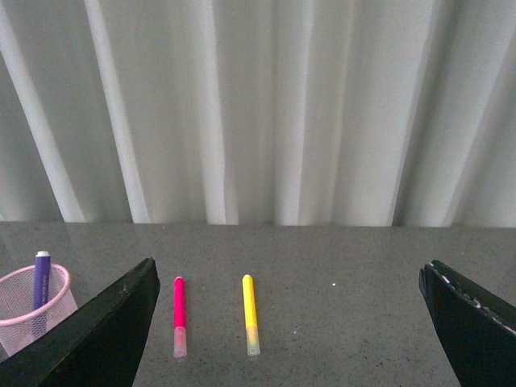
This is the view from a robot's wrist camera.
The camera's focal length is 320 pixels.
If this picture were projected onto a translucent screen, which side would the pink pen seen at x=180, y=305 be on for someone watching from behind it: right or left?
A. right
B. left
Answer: A. right
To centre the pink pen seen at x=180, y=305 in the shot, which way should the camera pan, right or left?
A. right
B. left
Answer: B. left
